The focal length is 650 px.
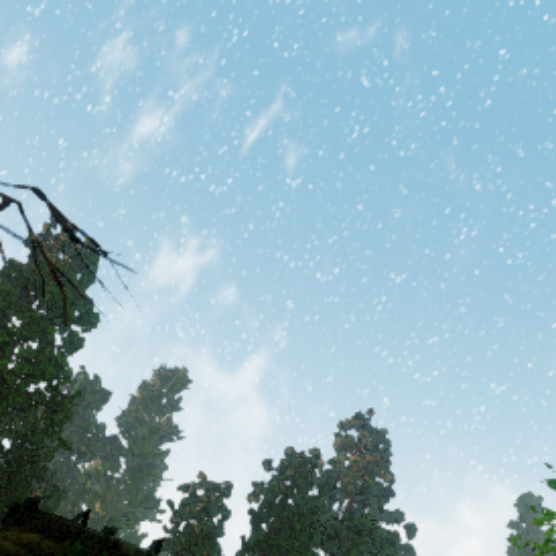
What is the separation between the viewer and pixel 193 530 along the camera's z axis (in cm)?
7097

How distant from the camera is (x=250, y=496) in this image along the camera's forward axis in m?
74.0

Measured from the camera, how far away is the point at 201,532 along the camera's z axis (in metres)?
71.1

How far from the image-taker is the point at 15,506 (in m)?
15.2

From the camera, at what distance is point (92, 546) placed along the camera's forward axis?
1469 cm

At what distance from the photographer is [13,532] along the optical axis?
14.1 meters

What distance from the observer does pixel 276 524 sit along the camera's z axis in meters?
71.2

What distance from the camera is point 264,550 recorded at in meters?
68.5
